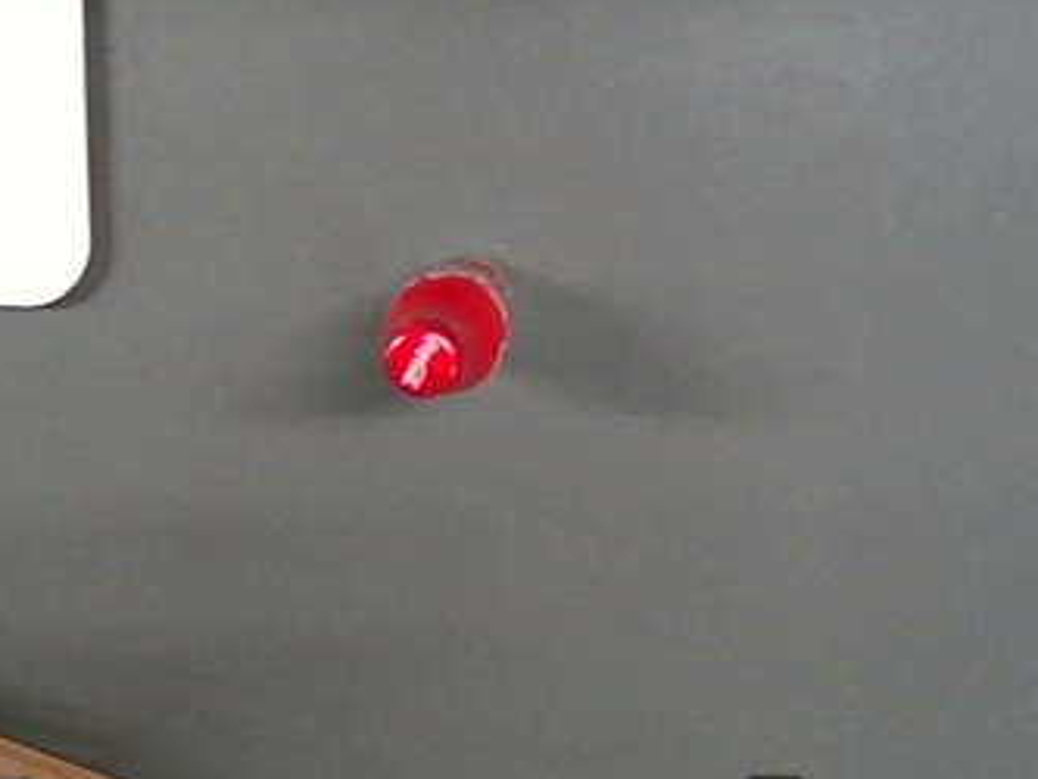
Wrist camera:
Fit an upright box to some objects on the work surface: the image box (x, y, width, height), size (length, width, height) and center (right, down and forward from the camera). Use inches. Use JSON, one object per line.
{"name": "red bottle", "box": [383, 259, 128, 140], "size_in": [1.8, 1.6, 7.2], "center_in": [-1.1, -1.3, 20.5]}

